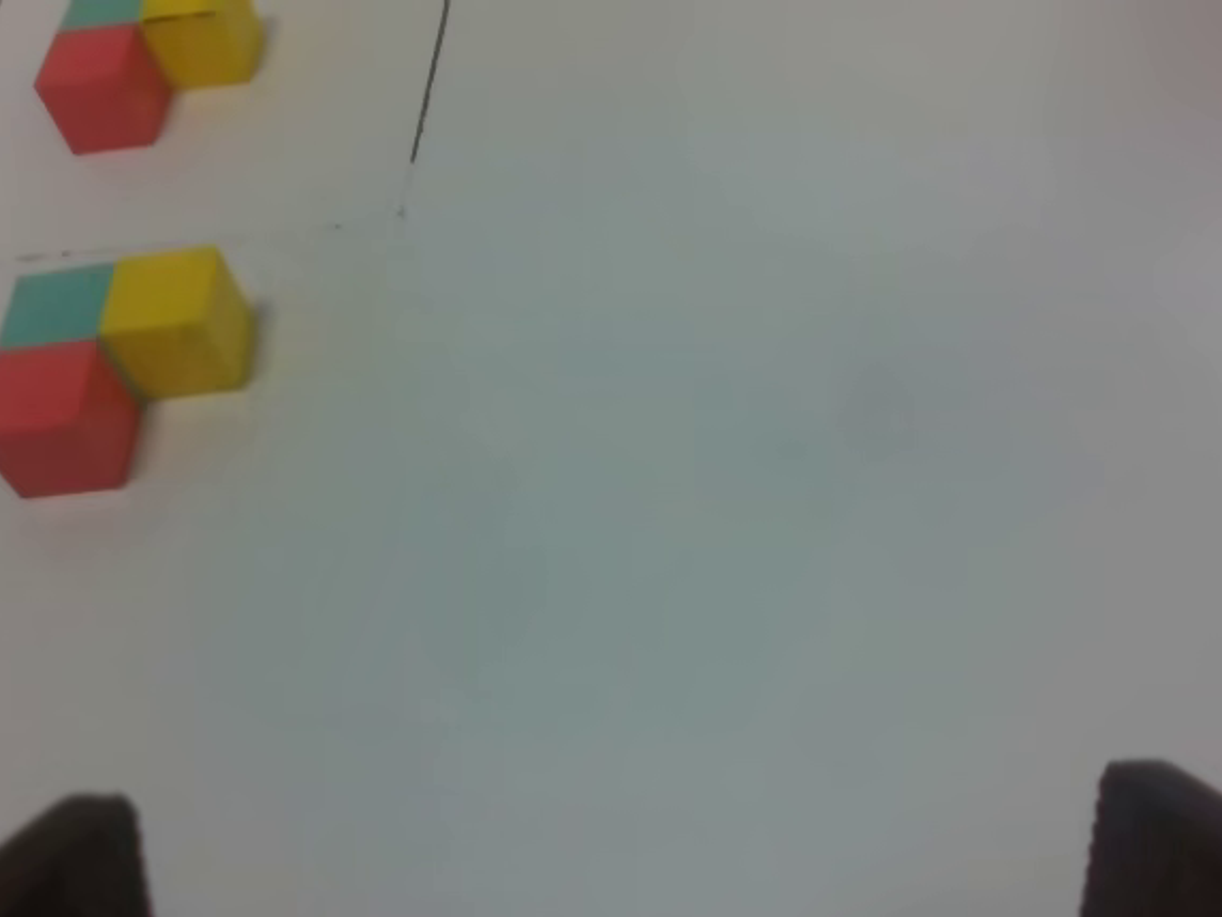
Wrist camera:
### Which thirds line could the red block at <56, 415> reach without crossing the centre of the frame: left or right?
left

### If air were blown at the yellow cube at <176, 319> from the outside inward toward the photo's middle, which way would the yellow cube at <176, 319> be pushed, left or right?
right

